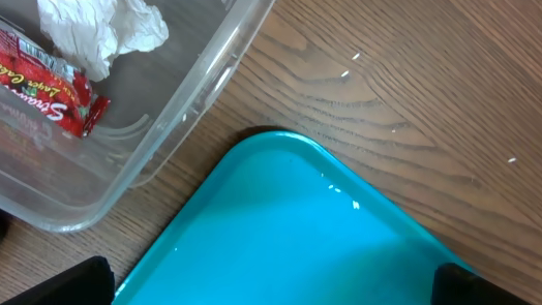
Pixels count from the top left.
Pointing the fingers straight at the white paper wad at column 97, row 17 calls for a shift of 9.3 cm left and 6.1 cm up.
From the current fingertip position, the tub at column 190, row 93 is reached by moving 3.3 cm left, 3.6 cm up and 6.1 cm forward.
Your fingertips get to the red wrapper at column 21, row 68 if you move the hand 14.3 cm left, 3.4 cm up and 12.1 cm forward.
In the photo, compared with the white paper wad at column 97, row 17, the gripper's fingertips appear lower.
